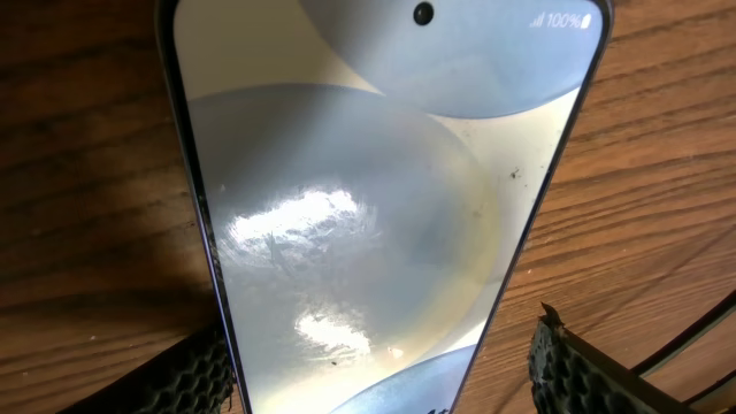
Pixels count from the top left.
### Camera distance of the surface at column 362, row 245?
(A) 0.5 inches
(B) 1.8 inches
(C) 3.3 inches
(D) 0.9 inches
(C) 3.3 inches

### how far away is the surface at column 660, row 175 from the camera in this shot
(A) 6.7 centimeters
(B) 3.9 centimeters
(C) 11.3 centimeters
(C) 11.3 centimeters

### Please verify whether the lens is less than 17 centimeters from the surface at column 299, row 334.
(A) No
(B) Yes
(B) Yes

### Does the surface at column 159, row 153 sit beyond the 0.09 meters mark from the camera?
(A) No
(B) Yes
(A) No

